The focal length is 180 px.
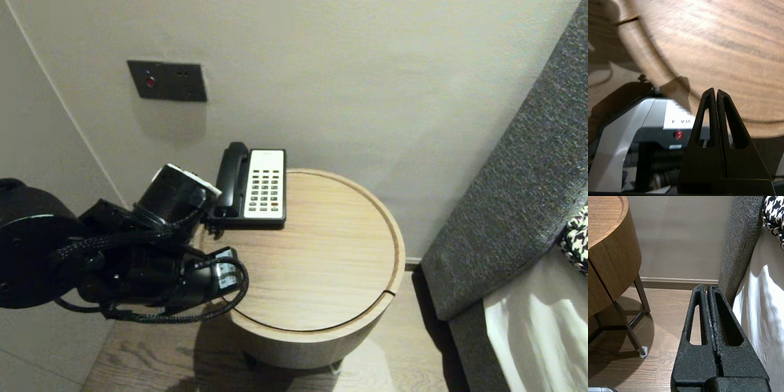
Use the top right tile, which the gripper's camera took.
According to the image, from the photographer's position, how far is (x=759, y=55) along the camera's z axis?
7.31 inches

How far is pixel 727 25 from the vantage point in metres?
0.165

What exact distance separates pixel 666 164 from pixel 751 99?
51.2cm

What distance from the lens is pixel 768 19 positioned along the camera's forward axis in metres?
0.176

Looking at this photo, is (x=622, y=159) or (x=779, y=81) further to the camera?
(x=622, y=159)

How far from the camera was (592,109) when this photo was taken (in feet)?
2.555

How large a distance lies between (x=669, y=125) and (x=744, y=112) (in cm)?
42.7

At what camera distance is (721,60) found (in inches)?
6.81

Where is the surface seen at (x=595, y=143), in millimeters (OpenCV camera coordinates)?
(-275, 140, 568)

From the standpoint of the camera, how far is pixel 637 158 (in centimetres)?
63.9

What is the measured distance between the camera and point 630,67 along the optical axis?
2.519 feet

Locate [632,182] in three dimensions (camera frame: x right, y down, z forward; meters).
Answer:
(-0.198, 0.318, 0.680)

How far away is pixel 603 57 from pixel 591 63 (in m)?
0.051

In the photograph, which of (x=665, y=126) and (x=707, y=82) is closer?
(x=707, y=82)

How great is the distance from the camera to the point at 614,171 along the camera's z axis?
0.591m

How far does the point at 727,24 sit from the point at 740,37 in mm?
19

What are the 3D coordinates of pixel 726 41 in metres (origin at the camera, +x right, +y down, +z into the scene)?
(0.039, -0.055, 0.170)

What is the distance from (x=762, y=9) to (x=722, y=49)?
0.186 feet

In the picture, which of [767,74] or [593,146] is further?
[593,146]

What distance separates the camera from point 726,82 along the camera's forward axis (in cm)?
17.7

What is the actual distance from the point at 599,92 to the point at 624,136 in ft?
0.993
